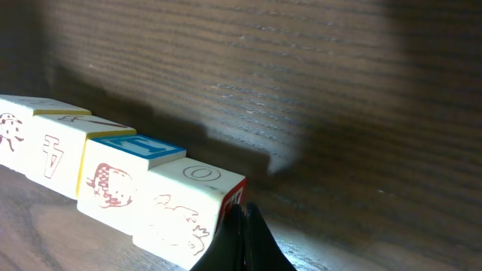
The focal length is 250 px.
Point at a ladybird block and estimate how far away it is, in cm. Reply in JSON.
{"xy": [121, 157], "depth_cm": 9.0}
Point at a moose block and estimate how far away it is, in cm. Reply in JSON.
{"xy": [62, 132], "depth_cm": 9.8}
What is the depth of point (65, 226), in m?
0.14
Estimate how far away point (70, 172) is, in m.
0.10
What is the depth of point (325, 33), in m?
0.09
